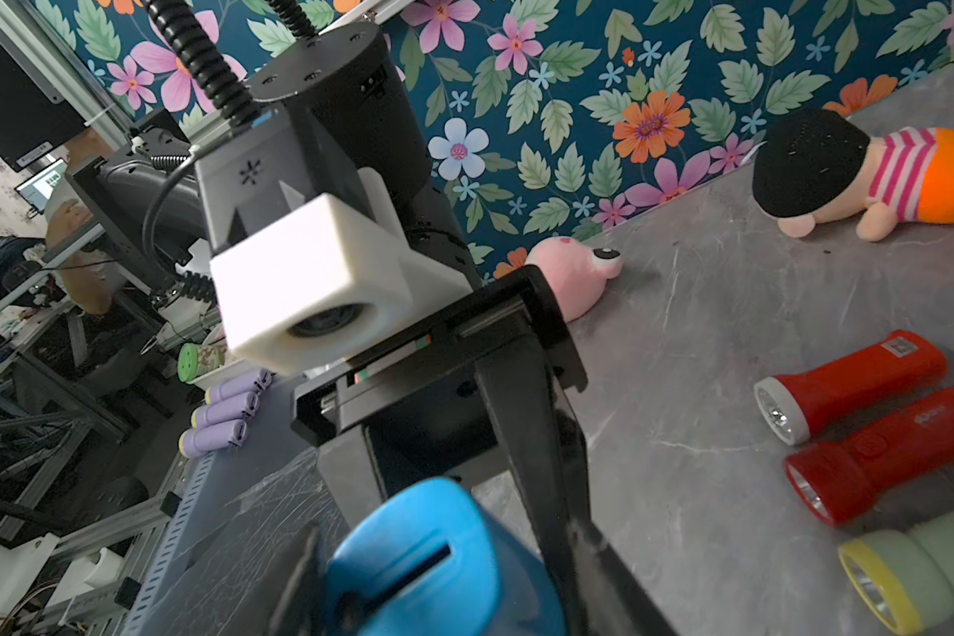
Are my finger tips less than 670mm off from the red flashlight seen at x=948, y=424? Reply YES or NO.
YES

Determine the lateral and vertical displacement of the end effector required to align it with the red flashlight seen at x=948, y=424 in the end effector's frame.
right 325mm / down 127mm

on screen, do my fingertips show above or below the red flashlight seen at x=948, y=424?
below

